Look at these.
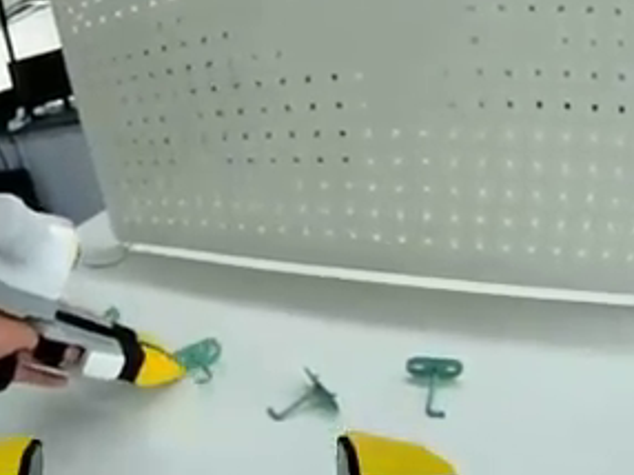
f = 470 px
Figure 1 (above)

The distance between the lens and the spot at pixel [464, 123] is 37.9 cm.
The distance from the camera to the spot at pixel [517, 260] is 41.6 cm.
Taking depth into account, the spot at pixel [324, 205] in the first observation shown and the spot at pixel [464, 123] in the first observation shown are 16.2 cm apart.
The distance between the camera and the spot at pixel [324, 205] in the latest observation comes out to 46.7 cm.
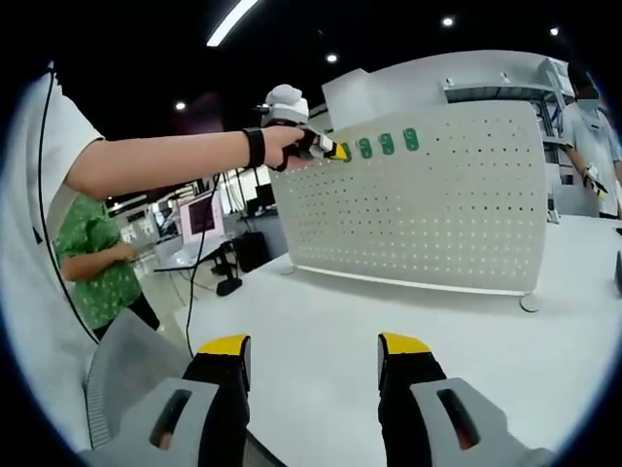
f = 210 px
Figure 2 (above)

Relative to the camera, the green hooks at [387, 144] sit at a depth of 35.8 cm.
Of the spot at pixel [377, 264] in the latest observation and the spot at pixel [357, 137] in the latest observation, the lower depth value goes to the spot at pixel [357, 137] in the latest observation.
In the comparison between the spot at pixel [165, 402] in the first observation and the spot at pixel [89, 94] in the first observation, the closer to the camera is the spot at pixel [165, 402] in the first observation.
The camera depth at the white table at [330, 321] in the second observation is 38.7 cm.
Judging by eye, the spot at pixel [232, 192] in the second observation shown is 555.6 cm from the camera.
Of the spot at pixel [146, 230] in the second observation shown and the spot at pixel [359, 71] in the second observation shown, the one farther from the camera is the spot at pixel [146, 230] in the second observation shown.
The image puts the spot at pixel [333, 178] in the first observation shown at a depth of 44.9 cm.
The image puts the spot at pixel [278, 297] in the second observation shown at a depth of 53.0 cm.
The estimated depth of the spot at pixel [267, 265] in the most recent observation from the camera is 78.8 cm.
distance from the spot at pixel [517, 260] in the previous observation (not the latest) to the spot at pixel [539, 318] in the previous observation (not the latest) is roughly 5.7 cm
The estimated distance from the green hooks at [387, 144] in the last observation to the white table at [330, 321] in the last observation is 37.0 cm.
